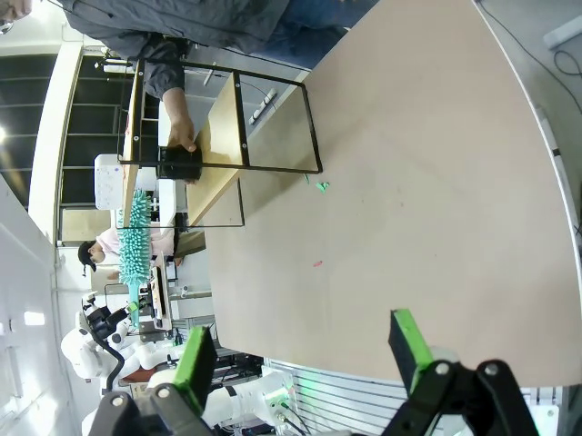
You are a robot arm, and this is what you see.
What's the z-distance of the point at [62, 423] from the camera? 3.35 m
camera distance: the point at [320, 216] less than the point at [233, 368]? Yes
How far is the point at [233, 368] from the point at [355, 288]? 2.54 m
